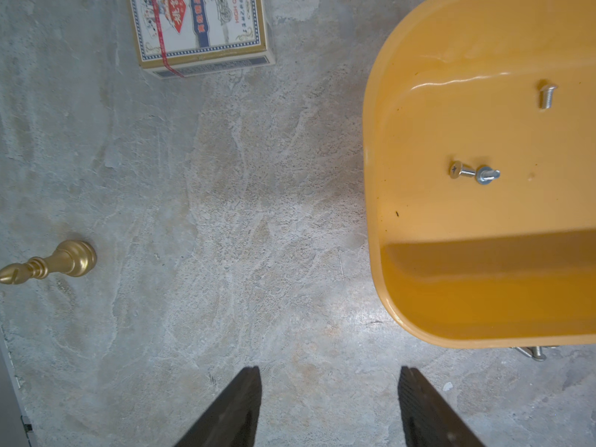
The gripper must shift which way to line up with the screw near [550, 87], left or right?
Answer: right
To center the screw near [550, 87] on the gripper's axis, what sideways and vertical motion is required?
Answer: 5.5 inches right, 3.7 inches up
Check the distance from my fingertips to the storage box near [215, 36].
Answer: approx. 7.6 inches
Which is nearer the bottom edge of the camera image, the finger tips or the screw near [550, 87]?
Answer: the finger tips
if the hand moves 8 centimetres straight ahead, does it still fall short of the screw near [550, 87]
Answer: yes
